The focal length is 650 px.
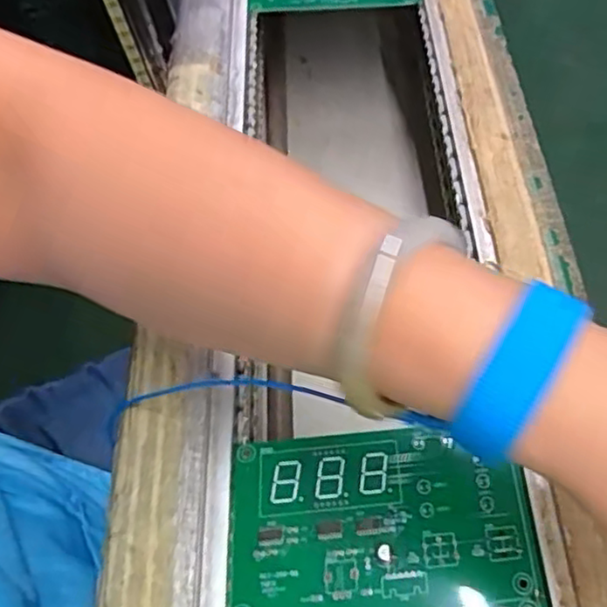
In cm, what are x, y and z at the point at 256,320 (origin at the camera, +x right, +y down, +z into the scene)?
(-1.4, 0.6, 23.1)

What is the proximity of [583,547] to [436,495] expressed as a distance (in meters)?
0.06

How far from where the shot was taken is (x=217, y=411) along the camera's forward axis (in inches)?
11.82

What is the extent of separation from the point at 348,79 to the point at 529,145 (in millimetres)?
303

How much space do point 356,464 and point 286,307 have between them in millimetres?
95

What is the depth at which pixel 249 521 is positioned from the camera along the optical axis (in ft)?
0.91

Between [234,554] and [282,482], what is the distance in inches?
1.32

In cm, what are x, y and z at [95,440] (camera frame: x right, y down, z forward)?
(-13.9, 9.5, 48.3)

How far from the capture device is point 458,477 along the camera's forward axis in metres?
0.27

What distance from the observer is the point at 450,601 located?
0.25 m

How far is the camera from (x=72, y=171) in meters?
0.23

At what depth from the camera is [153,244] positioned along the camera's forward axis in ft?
0.78

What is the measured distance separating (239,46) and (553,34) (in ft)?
0.72

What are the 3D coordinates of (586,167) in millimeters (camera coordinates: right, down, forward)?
(165, -80, 357)

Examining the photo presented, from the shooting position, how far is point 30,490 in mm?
403

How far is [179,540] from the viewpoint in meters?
0.27

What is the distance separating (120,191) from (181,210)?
0.074 ft

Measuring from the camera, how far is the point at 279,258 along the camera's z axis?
217 millimetres
